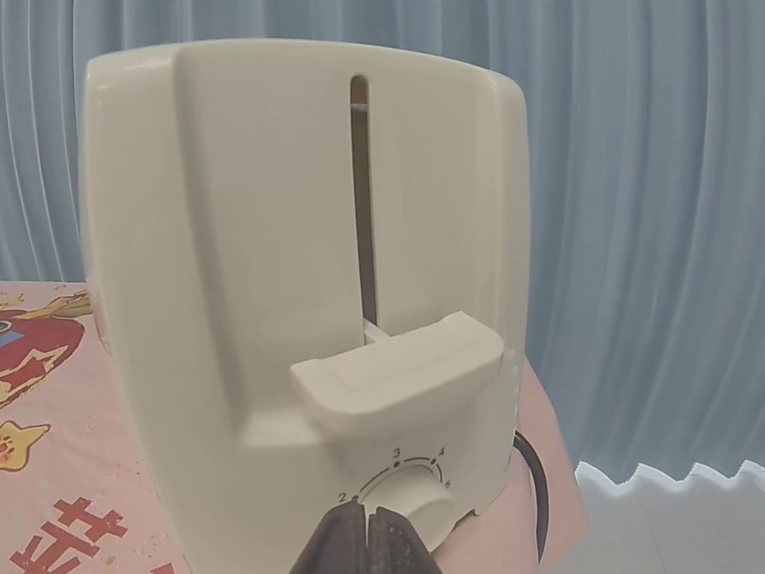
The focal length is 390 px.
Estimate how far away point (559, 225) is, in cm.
79.0
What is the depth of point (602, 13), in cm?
59.0
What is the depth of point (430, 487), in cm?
11.0
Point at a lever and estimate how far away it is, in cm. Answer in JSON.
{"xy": [401, 371], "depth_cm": 9.0}
